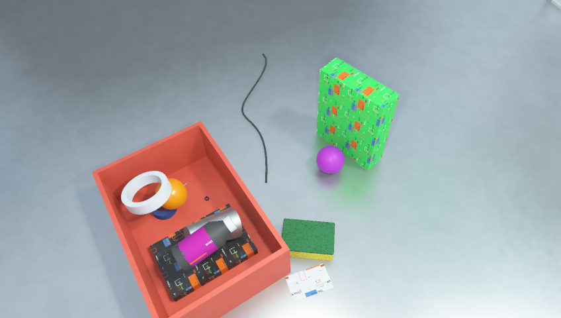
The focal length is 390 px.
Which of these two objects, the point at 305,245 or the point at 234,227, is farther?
the point at 305,245

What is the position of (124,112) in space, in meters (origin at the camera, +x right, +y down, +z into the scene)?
(-0.441, -0.132, 1.106)

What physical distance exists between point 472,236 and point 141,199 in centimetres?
75.4

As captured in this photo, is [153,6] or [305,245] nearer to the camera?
[305,245]

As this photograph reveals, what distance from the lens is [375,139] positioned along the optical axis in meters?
0.858

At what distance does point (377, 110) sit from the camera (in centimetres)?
79.5

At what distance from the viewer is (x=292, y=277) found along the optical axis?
80.9 centimetres

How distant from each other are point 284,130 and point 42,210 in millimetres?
619

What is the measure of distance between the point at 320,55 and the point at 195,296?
2.605 ft

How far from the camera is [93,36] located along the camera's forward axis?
1.320 m

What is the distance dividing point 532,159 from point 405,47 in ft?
1.626

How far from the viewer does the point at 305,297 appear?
0.784 m

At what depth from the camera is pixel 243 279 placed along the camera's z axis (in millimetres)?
696

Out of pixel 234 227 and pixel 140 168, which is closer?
pixel 234 227

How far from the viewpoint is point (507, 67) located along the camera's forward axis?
115.4 cm

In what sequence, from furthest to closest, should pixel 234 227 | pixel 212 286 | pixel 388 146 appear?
pixel 388 146 → pixel 212 286 → pixel 234 227

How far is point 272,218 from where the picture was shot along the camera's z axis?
2.924ft

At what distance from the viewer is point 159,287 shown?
31.66 inches

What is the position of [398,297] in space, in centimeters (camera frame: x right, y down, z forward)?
(23.5, 27.5, 77.8)

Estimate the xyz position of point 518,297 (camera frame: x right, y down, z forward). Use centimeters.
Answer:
(46.8, 27.1, 76.9)

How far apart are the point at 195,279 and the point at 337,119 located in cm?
47.2

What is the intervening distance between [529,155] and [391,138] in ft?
1.098

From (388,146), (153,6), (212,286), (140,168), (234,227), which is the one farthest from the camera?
(153,6)
